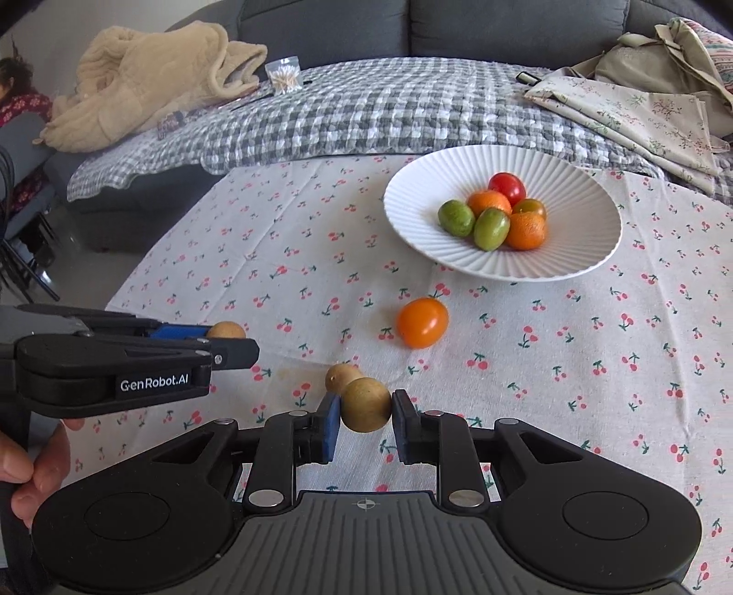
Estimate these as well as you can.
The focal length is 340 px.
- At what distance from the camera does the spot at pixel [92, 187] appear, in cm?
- 75.9 cm
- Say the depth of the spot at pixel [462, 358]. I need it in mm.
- 224 mm
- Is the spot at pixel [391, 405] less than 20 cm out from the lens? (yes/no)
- Yes
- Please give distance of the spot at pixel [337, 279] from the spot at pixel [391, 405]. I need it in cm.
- 18.1 cm
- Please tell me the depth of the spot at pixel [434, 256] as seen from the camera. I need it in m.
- 0.229 m
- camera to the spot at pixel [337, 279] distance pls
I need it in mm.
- 296 mm
